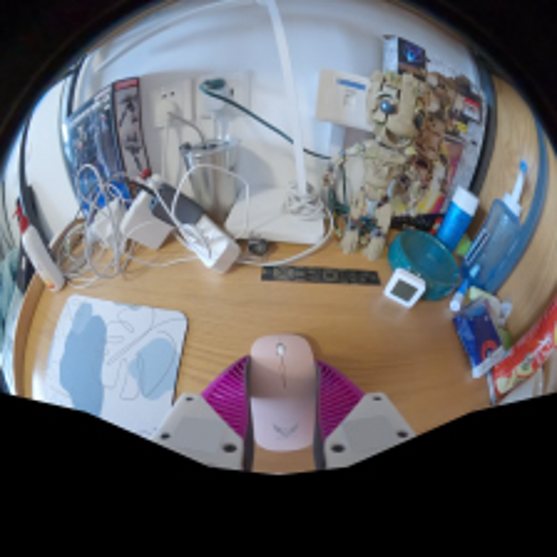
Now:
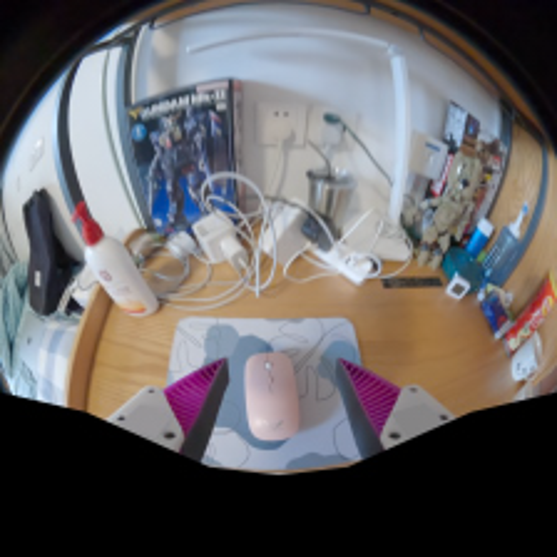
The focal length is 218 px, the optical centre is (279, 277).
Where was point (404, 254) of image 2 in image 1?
[313, 235]
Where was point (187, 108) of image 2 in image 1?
[90, 115]
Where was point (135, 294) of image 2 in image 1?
[45, 272]
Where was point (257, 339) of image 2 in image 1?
[101, 320]
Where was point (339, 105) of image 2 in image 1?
[227, 69]
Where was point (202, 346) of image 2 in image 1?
[72, 320]
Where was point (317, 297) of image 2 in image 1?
[166, 284]
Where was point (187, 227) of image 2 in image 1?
hidden
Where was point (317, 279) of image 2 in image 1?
[175, 264]
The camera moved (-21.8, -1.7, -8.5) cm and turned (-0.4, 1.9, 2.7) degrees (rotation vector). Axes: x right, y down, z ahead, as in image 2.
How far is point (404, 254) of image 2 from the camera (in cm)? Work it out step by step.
In image 1: (313, 235)
Lens distortion: too large to triangulate
Depth ≈ 38.8 cm
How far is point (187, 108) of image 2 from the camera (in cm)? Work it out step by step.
In image 1: (90, 115)
Lens distortion: too large to triangulate
Depth ≈ 22.7 cm
